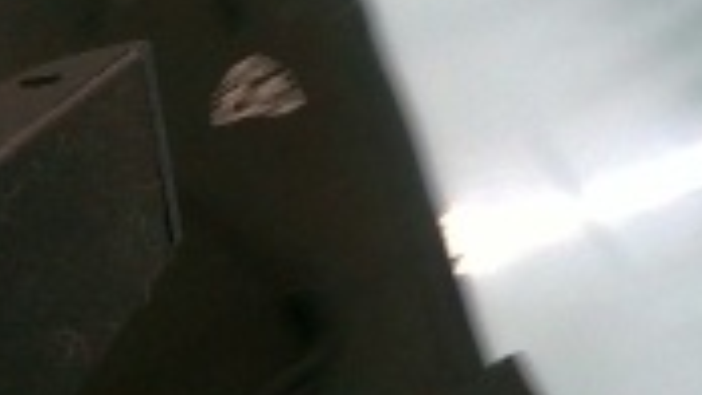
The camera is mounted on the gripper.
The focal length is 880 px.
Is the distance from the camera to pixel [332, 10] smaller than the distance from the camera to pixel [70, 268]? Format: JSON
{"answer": false}
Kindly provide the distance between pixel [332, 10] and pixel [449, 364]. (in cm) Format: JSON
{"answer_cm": 7.9}
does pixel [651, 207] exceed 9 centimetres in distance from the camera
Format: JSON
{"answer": true}
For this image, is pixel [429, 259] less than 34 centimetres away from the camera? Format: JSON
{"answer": true}
